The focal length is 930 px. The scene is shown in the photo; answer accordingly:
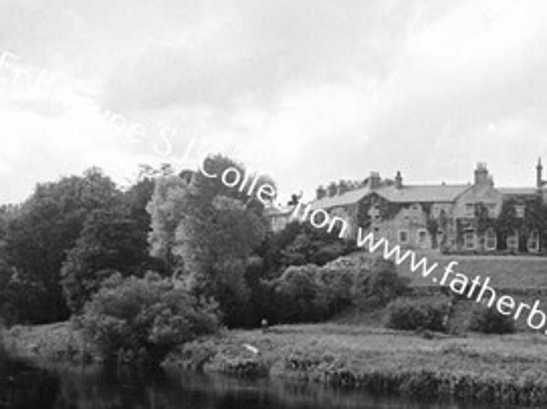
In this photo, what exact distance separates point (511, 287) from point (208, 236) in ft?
60.5

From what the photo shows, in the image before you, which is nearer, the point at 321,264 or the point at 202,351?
the point at 202,351

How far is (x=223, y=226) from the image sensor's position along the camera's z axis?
182ft

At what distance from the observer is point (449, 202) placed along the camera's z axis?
6621 centimetres

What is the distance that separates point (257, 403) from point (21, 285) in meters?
32.6

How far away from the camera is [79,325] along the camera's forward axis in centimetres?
5014

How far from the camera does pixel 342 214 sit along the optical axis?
72.7 m

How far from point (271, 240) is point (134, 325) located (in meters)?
19.6

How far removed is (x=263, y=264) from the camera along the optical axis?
2408 inches

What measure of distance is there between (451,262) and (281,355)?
20.7 metres

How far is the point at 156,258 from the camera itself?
62.8 m

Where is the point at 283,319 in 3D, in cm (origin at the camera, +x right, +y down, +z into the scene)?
(63, 698, 5629)

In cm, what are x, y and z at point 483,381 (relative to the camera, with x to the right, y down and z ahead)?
(829, 702, 3611)

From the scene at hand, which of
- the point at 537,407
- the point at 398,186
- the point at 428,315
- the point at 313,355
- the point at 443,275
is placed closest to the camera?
the point at 537,407

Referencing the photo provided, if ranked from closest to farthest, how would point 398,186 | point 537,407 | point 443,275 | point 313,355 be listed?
1. point 537,407
2. point 313,355
3. point 443,275
4. point 398,186

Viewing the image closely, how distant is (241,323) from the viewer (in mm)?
55313

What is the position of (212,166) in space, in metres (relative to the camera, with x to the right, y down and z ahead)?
(-3.98, -2.53, 62.17)

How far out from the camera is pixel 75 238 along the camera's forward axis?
66.0 metres

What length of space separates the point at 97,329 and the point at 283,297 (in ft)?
43.8

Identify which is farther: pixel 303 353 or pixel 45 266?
pixel 45 266

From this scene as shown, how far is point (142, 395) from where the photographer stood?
3768 cm

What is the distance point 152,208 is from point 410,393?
92.7 ft

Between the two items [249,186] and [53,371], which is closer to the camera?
[53,371]
